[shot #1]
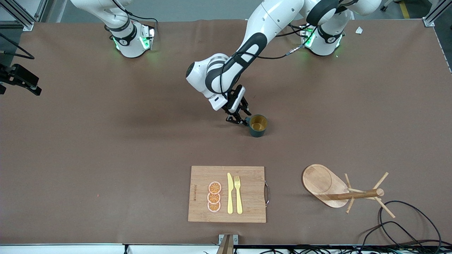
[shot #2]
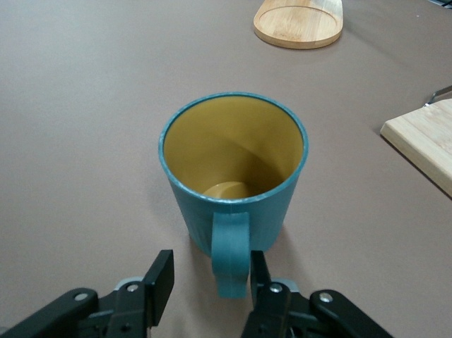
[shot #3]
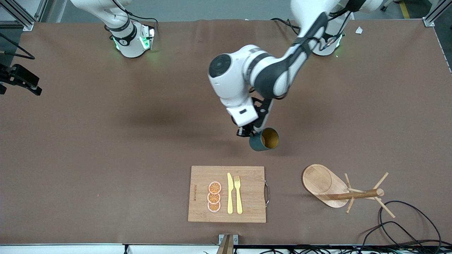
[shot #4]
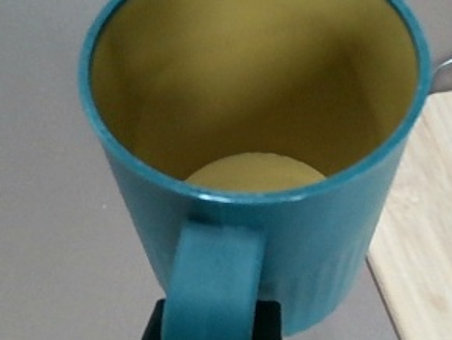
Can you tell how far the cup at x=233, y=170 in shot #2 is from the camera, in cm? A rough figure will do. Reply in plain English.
Close to 24 cm.
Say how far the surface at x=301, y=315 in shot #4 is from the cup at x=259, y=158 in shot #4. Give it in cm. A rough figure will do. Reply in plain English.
Around 7 cm.
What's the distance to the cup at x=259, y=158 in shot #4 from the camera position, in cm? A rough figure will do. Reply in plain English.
I'd estimate 23 cm.
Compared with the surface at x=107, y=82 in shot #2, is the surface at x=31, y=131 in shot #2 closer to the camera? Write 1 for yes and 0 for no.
1
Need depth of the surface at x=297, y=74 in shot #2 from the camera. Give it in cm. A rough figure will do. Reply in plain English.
Roughly 36 cm.
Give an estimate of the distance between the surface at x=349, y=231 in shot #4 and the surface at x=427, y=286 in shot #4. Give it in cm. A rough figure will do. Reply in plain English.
25 cm
